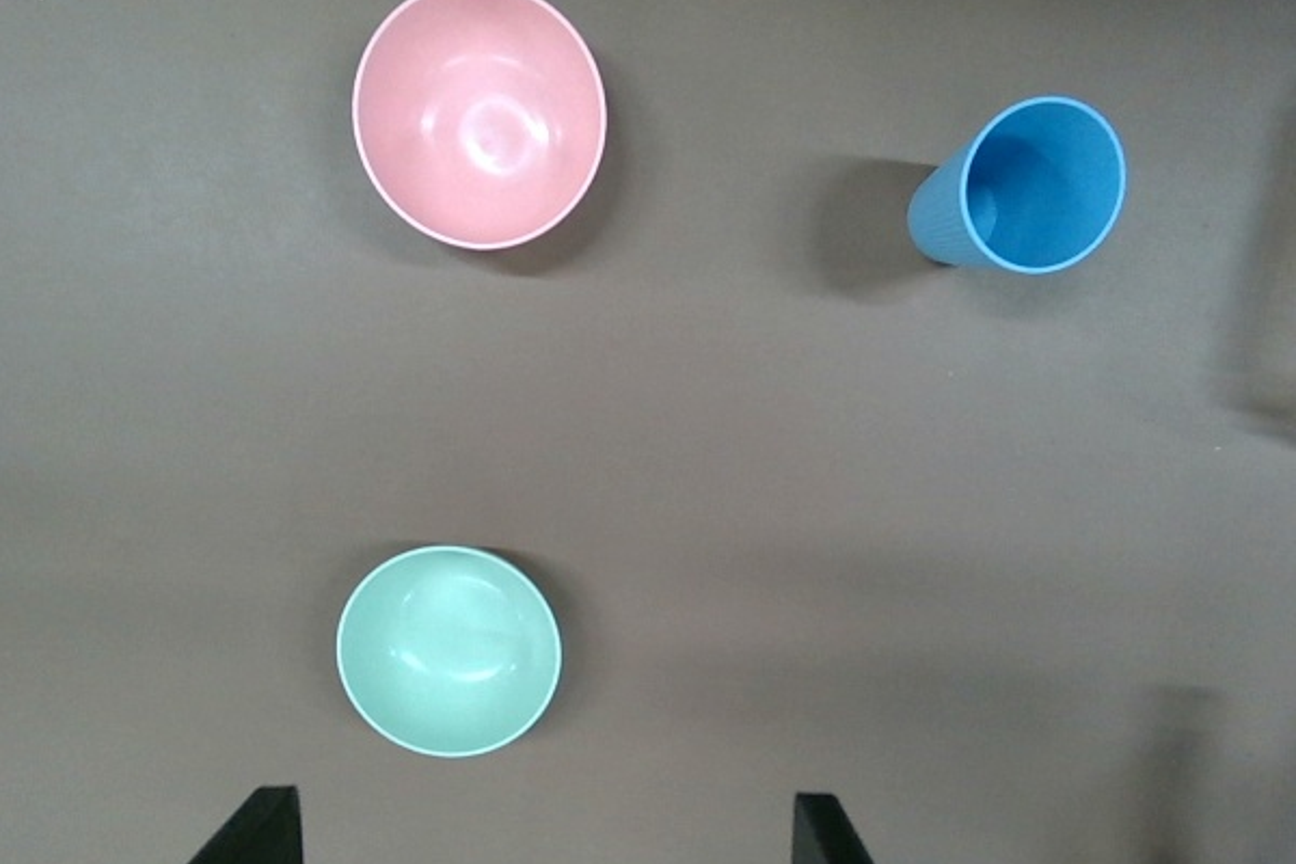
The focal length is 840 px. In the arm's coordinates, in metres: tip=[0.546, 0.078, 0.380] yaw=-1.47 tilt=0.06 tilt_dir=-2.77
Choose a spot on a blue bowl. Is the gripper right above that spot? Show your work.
Blue bowl: pixel (448, 642)
Going straight down, the gripper lands at: (578, 500)
Gap right in the image ≈ -0.087 m
Gap up in the image ≈ -0.093 m
Image right, in the arm's axes = (cos(yaw), sin(yaw)) = (cos(-1.47), sin(-1.47)) = (0.101, -0.995)
Image up, in the arm's axes = (-sin(yaw), cos(yaw)) = (0.995, 0.101)
Move = gap right × image right + gap up × image up = -0.087 × (0.101, -0.995) + (-0.093) × (0.995, 0.101) = (-0.101, 0.077) m
New position = tip + move = (0.546, 0.078) + (-0.101, 0.077) = (0.445, 0.155) m
Length of the move = √((-0.101)² + 0.077²) = 0.127 m
Lined up (within 0.02 m)? 0.127 ≥ 0.02, so no
